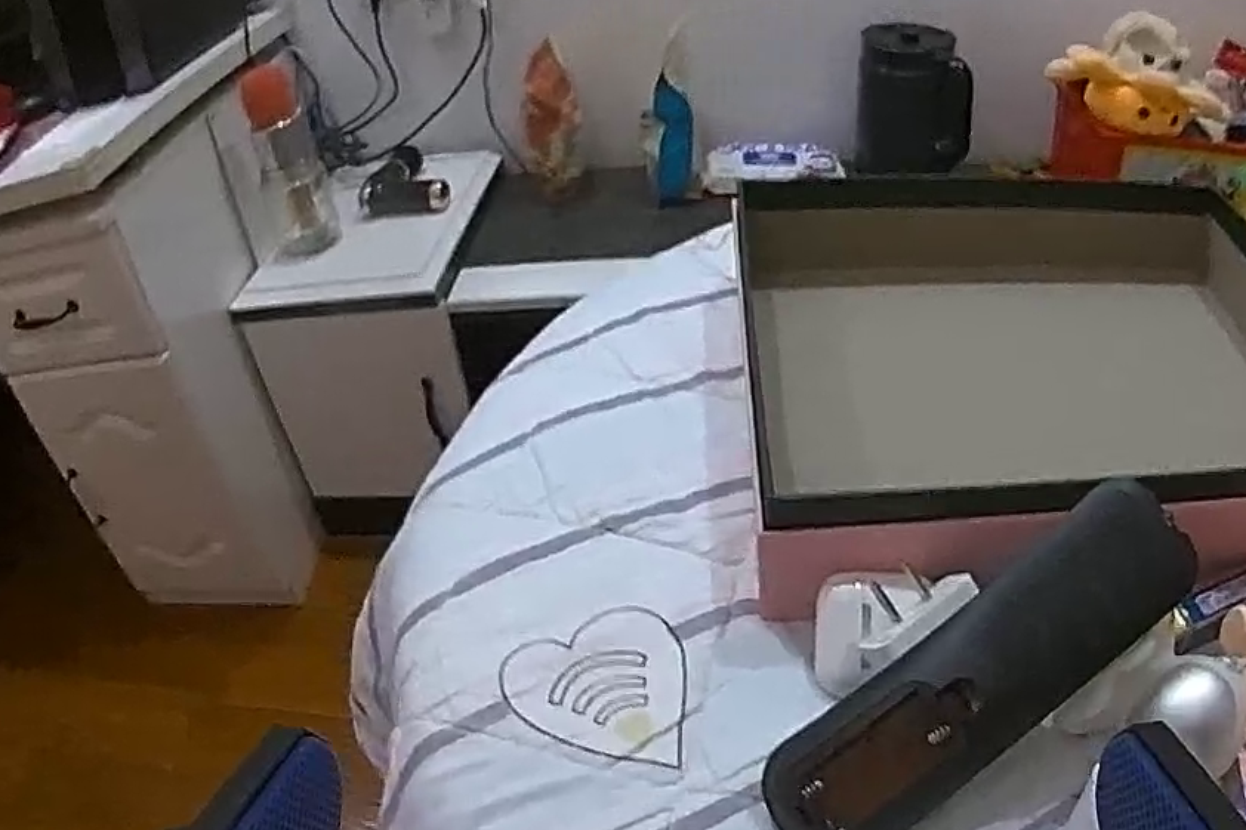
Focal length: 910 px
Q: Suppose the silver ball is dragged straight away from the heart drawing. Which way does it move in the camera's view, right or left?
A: right
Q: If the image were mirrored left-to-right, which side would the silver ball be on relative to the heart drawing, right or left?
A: left
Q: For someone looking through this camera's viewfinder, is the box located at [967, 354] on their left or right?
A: right
